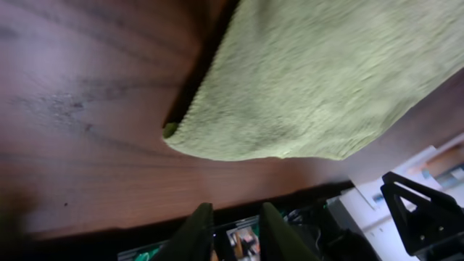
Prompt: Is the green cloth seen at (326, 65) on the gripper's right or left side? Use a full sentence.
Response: To grasp the green cloth seen at (326, 65), the jaws have to slide right.

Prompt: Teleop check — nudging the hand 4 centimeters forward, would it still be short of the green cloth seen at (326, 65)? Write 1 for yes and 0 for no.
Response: 1

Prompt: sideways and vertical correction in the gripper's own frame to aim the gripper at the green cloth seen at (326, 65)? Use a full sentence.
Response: To line the gripper up with the green cloth seen at (326, 65) in its own frame, it should move 6.3 centimeters to the right and 4.2 centimeters up.

